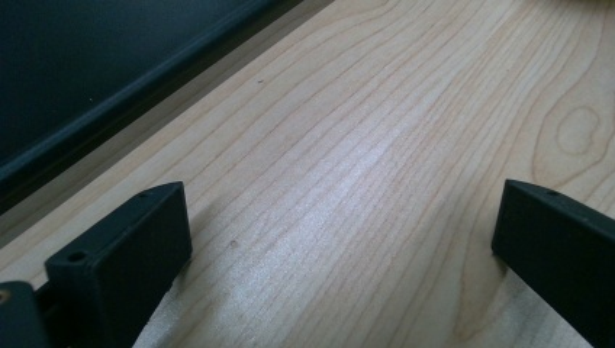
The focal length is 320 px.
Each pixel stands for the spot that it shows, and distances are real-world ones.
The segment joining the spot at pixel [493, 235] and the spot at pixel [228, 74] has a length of 12.0 cm.
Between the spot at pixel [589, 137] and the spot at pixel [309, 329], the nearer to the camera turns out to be the spot at pixel [309, 329].
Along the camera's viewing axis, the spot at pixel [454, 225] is 11.2 cm out.
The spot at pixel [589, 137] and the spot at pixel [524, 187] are 7.9 cm apart.
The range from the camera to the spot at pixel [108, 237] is 5.9 cm.
